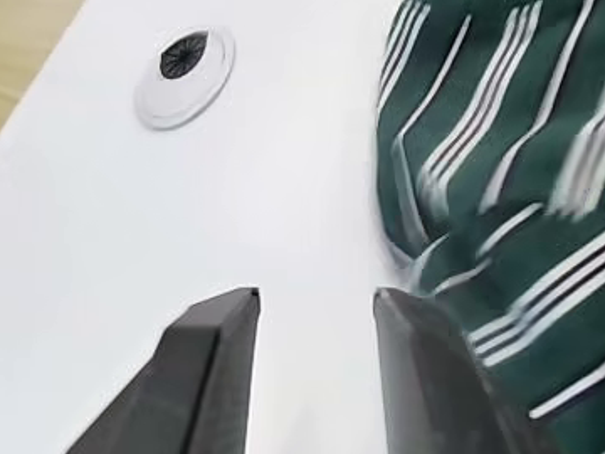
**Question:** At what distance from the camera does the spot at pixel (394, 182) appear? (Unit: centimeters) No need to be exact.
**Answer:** Approx. 16 centimeters.

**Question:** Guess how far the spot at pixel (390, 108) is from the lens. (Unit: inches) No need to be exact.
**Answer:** Approx. 7 inches.

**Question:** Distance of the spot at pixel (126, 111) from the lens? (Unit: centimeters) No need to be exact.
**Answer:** Approx. 25 centimeters.

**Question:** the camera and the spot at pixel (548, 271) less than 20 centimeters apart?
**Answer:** Yes.

